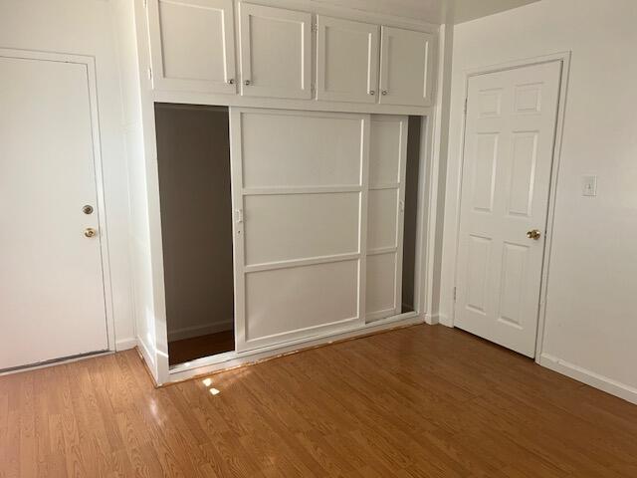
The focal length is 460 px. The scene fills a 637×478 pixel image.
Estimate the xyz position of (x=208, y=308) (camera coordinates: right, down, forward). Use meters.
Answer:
(-0.99, 0.62, 4.17)

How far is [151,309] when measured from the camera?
2863 millimetres

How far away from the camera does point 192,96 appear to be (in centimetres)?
266

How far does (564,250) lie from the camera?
2.94 meters

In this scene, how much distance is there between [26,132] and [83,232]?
0.70m

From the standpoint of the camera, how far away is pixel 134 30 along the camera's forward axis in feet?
8.14

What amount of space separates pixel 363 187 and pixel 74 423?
91.8 inches

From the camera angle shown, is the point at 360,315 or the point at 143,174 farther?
the point at 360,315

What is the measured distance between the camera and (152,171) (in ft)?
8.65

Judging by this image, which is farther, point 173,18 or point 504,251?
point 504,251

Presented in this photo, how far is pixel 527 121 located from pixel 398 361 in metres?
1.84

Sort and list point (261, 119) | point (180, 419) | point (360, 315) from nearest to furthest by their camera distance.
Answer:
point (180, 419), point (261, 119), point (360, 315)

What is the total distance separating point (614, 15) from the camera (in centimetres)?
260

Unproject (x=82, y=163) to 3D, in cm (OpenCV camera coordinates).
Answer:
(-156, -50, 306)

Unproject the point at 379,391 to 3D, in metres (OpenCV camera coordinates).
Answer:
(0.37, 0.93, 2.81)

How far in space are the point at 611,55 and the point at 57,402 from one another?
3743 millimetres

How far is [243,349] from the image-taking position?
312 cm

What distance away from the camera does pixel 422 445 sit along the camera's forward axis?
2.29 metres

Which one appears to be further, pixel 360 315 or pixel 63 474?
pixel 360 315

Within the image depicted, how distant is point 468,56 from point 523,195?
3.77ft

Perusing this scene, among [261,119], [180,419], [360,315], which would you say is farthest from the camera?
[360,315]

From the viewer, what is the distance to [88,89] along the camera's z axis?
3.01 m

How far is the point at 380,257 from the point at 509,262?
3.11ft
